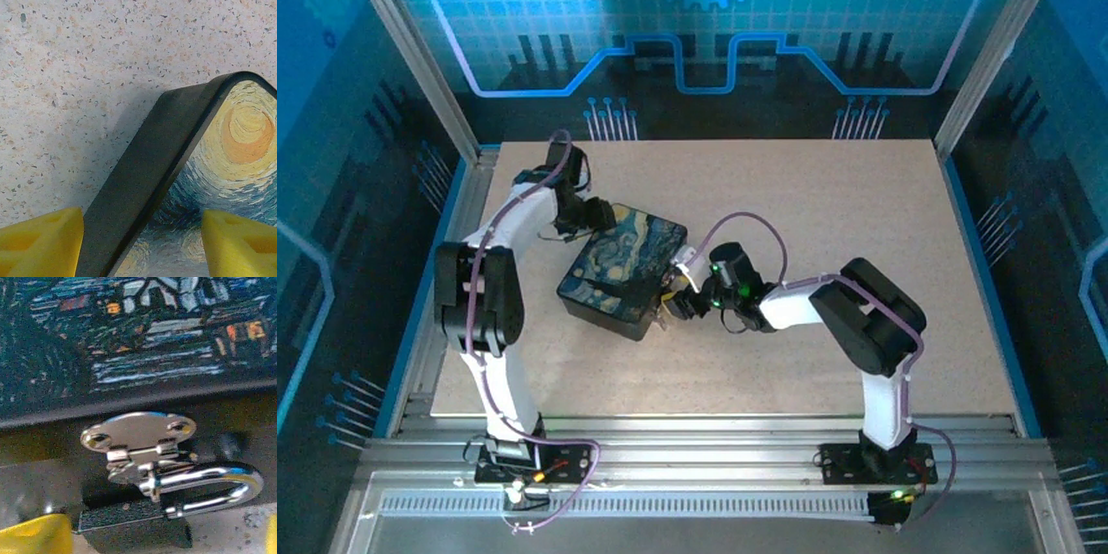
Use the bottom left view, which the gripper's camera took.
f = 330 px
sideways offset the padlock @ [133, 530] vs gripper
Left 0.011 metres.
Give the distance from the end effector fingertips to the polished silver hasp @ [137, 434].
0.033 metres.
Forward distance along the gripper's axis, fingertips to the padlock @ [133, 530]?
0.007 metres.
